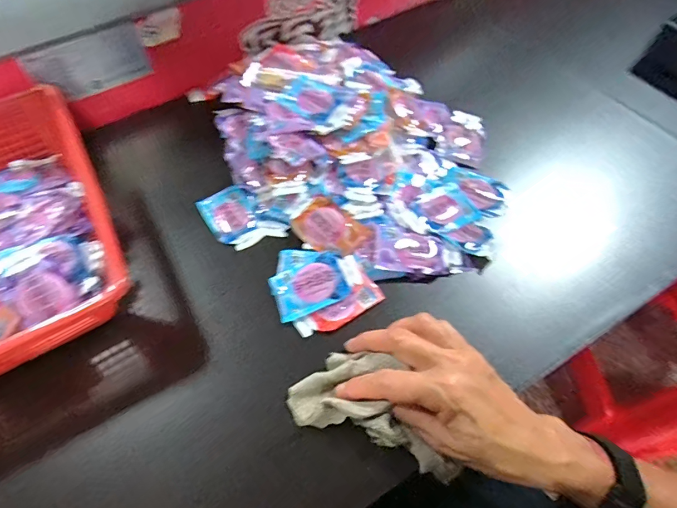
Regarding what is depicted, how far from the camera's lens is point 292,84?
430 mm

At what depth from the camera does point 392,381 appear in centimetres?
28.9

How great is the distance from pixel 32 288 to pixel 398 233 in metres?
0.321

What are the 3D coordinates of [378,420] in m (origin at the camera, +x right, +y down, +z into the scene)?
(0.028, 0.121, 0.291)

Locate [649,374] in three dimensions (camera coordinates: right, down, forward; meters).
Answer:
(0.817, 0.317, 1.114)

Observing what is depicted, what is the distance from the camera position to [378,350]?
31.2cm

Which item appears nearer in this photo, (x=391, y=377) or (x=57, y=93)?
(x=391, y=377)

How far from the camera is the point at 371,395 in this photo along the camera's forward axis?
29.2 centimetres

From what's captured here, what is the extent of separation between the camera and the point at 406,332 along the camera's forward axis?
0.991 ft

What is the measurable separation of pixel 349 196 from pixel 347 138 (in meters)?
0.068

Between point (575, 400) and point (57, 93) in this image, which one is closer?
point (57, 93)

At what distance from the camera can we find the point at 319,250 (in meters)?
0.382

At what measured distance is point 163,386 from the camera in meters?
0.342

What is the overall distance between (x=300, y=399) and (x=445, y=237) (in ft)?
0.652

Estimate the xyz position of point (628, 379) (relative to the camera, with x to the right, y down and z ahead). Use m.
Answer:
(0.792, 0.345, 1.155)

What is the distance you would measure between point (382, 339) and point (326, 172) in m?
0.181

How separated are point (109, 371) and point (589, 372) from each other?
3.233ft

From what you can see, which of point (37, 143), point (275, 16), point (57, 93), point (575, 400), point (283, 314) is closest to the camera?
point (283, 314)

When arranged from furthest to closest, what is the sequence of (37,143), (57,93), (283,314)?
(37,143)
(57,93)
(283,314)

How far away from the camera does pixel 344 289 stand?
357mm

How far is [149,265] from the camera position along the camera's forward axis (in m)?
0.387

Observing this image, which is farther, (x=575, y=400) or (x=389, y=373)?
(x=575, y=400)

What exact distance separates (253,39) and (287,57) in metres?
0.079
